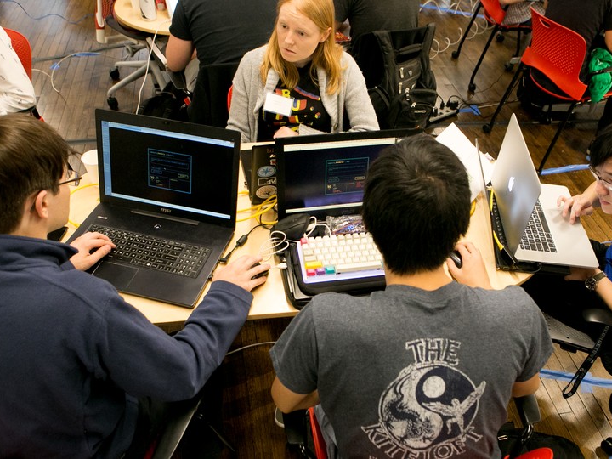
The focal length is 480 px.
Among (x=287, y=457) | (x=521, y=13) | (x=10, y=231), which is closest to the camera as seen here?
(x=10, y=231)

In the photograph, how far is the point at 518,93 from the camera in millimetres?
3341

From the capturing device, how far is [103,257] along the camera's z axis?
152 cm

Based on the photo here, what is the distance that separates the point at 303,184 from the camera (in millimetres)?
1582

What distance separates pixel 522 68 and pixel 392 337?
10.8ft

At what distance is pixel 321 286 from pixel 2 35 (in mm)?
1969

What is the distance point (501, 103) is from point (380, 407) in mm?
3091

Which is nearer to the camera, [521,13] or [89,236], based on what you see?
[89,236]

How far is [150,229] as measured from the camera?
1.60 m

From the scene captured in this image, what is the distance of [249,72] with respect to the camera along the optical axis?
2135 millimetres

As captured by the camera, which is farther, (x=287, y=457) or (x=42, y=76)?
(x=42, y=76)

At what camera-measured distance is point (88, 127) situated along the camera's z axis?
3552mm

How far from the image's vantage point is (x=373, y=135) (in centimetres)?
151

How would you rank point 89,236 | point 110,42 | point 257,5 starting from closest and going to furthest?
point 89,236 → point 257,5 → point 110,42

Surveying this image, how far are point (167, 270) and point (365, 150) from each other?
722 millimetres

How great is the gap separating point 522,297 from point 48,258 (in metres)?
1.03

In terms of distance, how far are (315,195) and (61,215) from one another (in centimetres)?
75

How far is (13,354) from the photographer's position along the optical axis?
99 cm

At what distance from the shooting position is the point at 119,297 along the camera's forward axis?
43.7 inches

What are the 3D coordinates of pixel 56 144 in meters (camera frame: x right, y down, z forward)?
(-0.57, -0.20, 1.15)

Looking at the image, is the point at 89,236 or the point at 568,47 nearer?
the point at 89,236

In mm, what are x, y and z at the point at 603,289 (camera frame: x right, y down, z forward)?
(998, 201, 1570)

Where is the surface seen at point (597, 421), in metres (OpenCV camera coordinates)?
(1.27, 0.83, 2.03)
